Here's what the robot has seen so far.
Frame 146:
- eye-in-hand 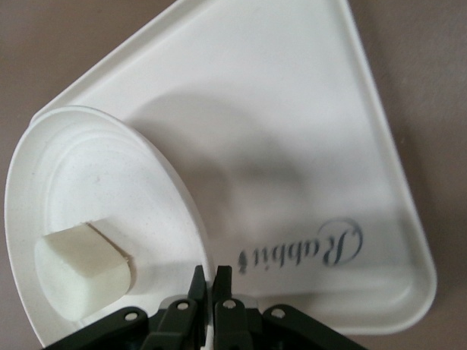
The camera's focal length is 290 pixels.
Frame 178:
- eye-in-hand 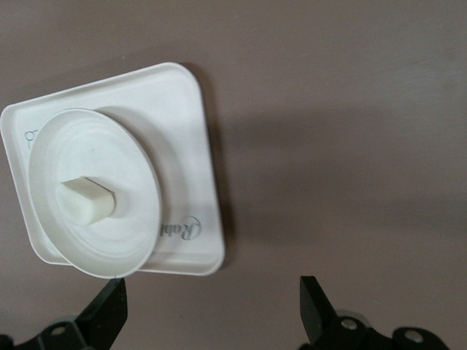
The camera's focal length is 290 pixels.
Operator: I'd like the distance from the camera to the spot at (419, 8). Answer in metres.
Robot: 0.212 meters
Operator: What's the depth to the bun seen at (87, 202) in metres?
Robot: 0.318 meters
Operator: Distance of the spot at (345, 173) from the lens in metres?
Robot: 0.253 meters
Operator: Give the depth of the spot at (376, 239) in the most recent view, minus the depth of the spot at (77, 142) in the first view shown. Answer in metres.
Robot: 0.062 meters
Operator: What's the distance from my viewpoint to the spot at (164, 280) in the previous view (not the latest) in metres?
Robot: 0.181 meters
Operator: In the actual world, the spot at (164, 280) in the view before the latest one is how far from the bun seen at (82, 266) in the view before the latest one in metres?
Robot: 0.049 meters
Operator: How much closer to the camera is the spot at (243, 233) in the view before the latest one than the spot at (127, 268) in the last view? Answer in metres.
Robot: 0.144 meters
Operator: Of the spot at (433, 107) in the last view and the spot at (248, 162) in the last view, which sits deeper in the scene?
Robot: The spot at (248, 162) in the last view
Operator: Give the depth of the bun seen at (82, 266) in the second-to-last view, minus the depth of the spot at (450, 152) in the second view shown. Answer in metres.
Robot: -0.048 meters
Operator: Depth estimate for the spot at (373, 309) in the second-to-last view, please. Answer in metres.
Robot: 0.170 meters
